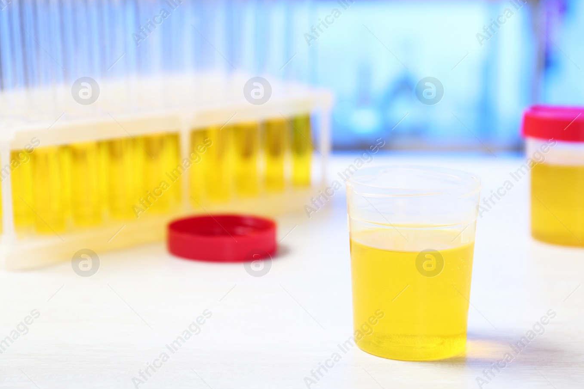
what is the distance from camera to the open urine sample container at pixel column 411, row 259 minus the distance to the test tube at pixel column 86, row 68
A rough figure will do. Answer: Approx. -0.16 meters.
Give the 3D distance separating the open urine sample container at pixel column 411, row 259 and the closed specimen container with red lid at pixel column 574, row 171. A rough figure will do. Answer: Approx. 0.18 meters.
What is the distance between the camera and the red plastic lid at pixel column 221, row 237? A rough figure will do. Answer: Approx. 0.60 meters.
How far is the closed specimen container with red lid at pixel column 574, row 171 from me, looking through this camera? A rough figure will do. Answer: Approx. 0.61 meters.
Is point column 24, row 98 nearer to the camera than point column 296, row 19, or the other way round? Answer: Point column 24, row 98.
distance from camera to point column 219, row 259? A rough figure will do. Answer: Approx. 0.60 meters.
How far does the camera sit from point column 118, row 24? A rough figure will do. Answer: Approx. 0.64 meters.
